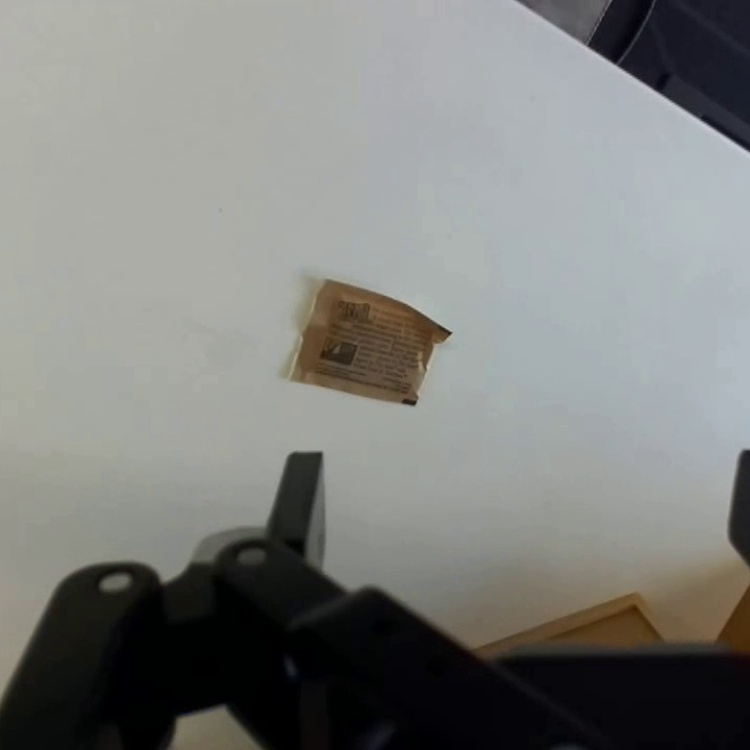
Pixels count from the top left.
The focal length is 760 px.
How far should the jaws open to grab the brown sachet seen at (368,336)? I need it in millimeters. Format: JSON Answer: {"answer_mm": 60}
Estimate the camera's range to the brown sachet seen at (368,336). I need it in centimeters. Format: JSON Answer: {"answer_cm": 33.9}
